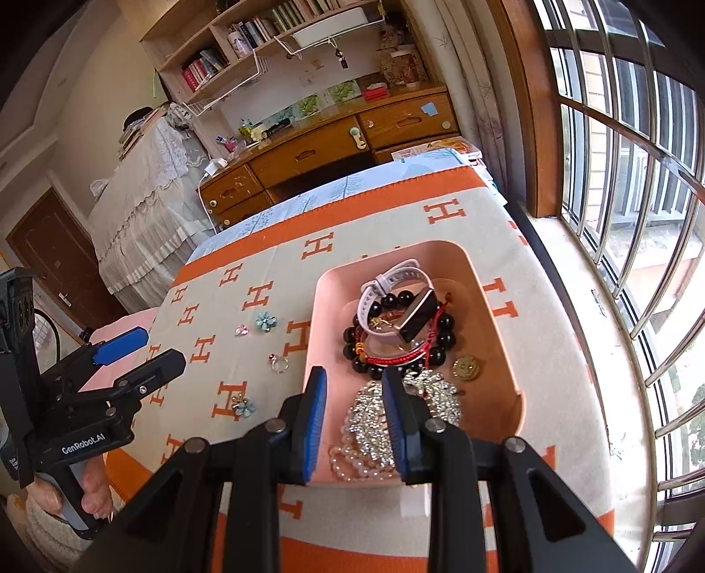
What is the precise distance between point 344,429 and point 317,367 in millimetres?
92

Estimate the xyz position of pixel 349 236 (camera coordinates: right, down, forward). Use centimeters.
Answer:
(-0.5, -8.9, 34.8)

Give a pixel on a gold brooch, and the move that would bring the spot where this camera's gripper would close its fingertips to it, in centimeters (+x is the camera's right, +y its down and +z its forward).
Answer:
[466, 367], offset (7.8, 0.8, 4.4)

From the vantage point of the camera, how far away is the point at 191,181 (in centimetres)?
113.1

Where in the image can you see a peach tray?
(479, 323)

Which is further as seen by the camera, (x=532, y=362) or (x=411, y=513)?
(x=532, y=362)

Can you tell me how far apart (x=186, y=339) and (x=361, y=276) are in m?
0.304

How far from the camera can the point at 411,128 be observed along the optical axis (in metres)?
0.789

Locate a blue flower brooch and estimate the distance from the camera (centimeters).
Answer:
(265,321), 28.8 centimeters

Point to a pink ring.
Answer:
(241, 330)

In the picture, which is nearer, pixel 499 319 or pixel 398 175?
pixel 499 319

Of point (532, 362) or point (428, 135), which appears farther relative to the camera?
point (428, 135)

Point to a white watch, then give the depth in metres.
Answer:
(392, 277), 0.225 metres

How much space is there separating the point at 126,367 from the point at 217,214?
834 mm

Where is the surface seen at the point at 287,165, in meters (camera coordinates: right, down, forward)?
(-0.266, -0.559, 0.963)

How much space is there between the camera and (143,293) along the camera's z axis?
1.516 meters

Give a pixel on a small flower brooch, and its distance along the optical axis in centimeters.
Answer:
(243, 404), 23.6 centimeters

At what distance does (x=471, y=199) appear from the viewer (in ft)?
0.987

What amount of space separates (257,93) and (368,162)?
881 millimetres

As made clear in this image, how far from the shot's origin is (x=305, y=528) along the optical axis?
0.470 feet

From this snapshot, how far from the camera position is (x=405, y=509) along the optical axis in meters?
0.111

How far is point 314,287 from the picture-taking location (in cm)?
30.9

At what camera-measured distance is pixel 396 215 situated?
337 millimetres
